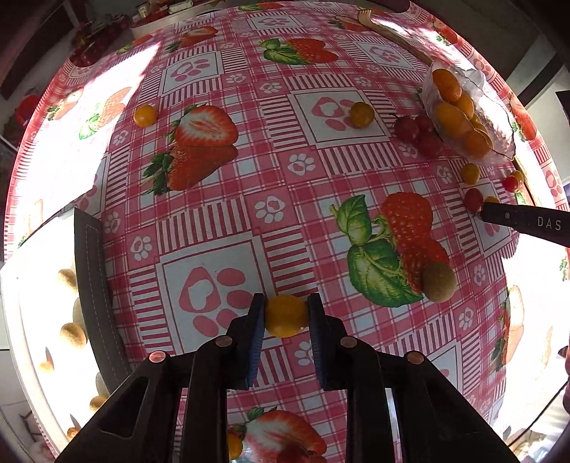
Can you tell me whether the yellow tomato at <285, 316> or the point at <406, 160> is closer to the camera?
The yellow tomato at <285, 316>.
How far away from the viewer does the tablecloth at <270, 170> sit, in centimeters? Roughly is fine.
Approx. 14 cm.
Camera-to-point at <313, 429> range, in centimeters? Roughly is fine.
Approx. 11 cm.
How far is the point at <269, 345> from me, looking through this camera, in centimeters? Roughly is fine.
Approx. 12 cm.
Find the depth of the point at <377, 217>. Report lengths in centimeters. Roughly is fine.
Approx. 14 cm.
